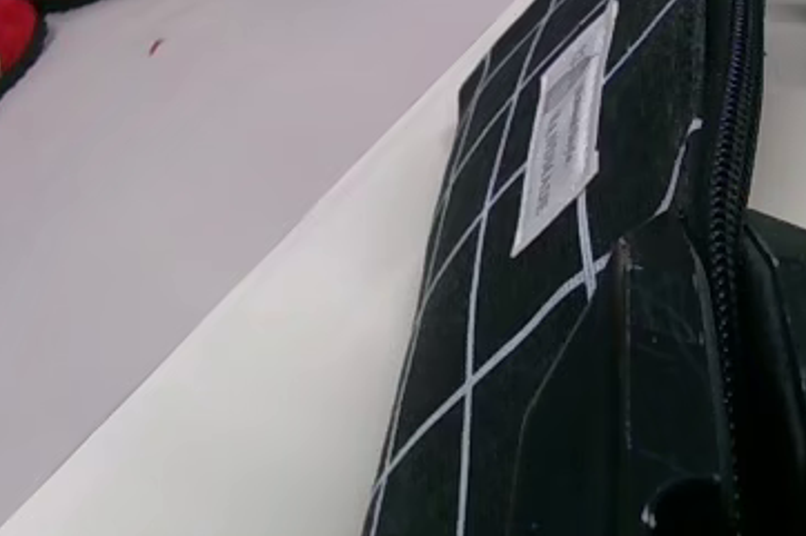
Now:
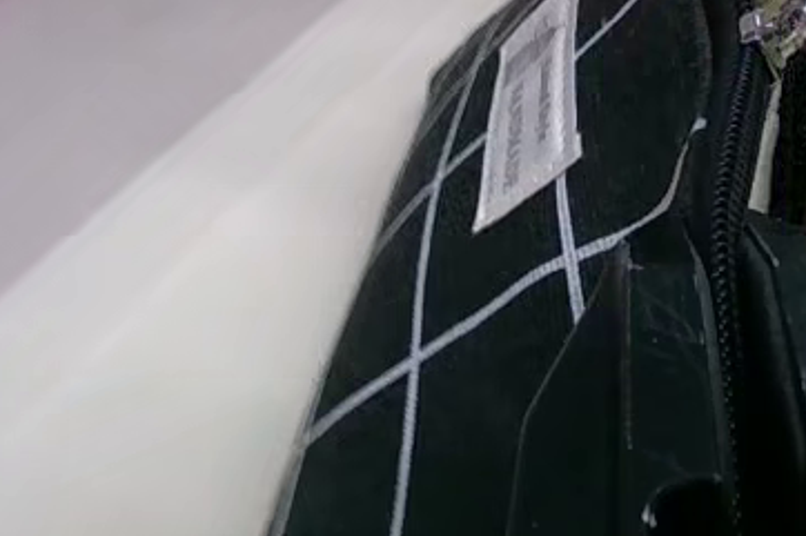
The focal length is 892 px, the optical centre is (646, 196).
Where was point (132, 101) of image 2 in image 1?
[343, 57]
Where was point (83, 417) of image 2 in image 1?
[324, 356]
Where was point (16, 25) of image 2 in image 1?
out of view
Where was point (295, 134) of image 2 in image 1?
hidden
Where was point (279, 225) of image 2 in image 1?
hidden
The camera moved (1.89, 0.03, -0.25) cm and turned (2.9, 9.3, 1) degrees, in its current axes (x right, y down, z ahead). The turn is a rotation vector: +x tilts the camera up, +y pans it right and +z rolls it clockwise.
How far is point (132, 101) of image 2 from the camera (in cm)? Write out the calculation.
Same point in image 1: (343, 57)
Lens distortion: too large to triangulate
Depth ~ 35.3 cm
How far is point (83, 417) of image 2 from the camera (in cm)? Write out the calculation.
Same point in image 1: (324, 356)
Lens distortion: too large to triangulate
Depth ~ 21.8 cm
